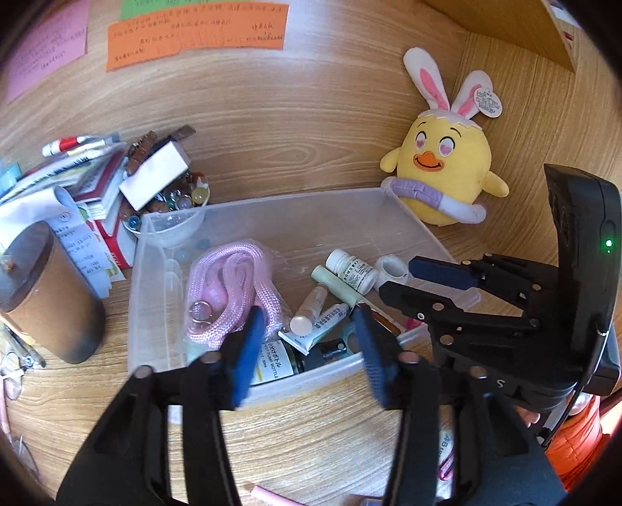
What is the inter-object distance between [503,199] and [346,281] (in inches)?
12.24

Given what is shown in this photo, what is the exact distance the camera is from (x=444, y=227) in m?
0.36

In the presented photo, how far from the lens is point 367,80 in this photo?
0.27m

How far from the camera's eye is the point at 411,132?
0.32 m

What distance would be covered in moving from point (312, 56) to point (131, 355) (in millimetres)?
341

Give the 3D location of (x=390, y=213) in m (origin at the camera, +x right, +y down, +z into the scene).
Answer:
(0.092, -0.044, 0.261)

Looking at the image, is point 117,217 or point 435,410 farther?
point 117,217

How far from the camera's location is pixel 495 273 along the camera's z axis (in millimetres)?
137

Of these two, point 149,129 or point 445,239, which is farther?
point 445,239

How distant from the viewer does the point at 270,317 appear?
0.16 metres

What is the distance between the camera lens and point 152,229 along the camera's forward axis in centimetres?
18.1

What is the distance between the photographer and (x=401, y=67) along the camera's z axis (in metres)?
0.26

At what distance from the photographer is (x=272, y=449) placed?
0.13m

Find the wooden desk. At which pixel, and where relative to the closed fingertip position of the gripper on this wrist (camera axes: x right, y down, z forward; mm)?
[311,156], offset (1, -175, 203)

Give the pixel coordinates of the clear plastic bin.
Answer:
(248, 202)

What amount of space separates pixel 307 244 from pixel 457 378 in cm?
22.8

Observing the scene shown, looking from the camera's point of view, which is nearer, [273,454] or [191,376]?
[191,376]

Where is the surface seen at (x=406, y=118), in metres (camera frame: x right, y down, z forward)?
(0.162, -0.225, 0.337)

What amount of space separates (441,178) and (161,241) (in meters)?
0.34
